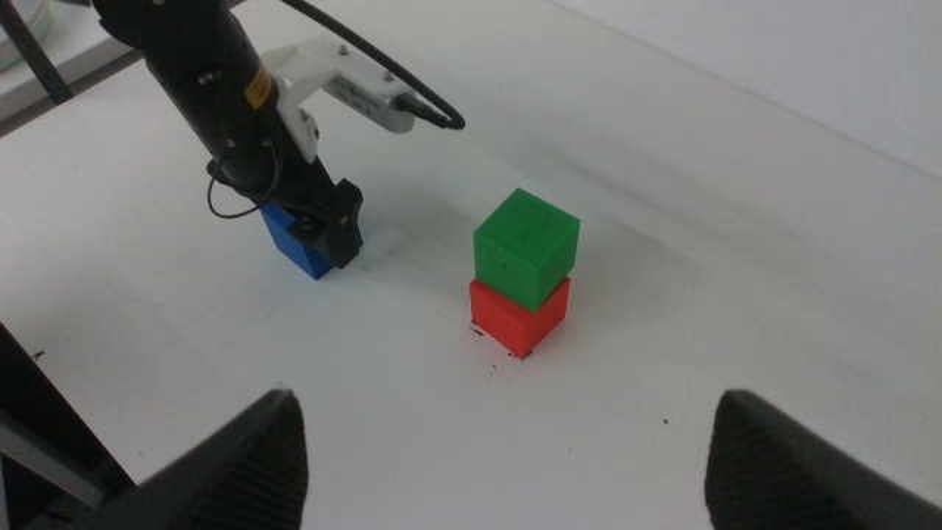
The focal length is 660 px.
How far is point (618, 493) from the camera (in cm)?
42.2
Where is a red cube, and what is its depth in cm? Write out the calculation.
Pixel: (518, 326)
Opposite edges: (472, 320), (563, 317)
Size in pixels = √((563 - 472)² + (320 - 317)²) = 91 px
Actual size ≈ 6.6 cm
Depth = focal length × actual size / size in pixels = 660 × 6.6 / 91 = 47.9 cm
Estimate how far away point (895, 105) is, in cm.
54.4
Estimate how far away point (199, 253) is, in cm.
54.8
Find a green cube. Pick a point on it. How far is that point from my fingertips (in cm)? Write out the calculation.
Where the fingertips would meet: pixel (508, 440), depth ≈ 11.9 cm
Green cube: pixel (527, 234), depth ≈ 41.0 cm
Ahead = object depth - fingertip depth = 41.0 - 11.9 = 29.1 cm
Right of the fingertips ≈ 2.8 cm
Down from the fingertips ≈ -4.9 cm
Distance = √(ahead² + right² + down²) = √(29.1² + 2.8² + (-4.9)²) = 29.6 cm
